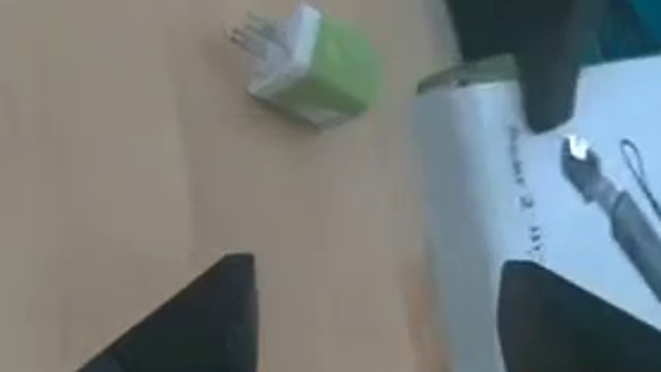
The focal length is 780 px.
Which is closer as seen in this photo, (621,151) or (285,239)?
(621,151)

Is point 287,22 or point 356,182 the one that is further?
point 356,182

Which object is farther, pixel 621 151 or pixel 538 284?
pixel 621 151

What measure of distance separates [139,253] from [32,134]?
0.052 metres

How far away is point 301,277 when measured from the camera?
295 mm

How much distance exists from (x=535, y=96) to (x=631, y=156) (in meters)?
0.037

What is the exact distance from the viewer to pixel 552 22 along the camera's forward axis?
0.131 meters

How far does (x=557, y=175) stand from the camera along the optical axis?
0.467ft

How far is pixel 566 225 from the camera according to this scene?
142 millimetres

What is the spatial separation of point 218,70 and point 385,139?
0.275ft

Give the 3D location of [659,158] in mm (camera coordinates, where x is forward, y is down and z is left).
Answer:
(170, -6, -71)

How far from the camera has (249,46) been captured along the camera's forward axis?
0.285 meters

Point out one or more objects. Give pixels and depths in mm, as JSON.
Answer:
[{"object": "small green-and-white plug-like block", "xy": [316, 65], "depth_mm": 278}]

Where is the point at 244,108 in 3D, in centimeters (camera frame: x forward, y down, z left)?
(29.5, -3.0, 3.3)

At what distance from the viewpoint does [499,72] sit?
0.133m

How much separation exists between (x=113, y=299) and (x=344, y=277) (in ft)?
0.318

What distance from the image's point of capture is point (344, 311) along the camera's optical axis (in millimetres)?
304

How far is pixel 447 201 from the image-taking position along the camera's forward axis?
0.130 meters
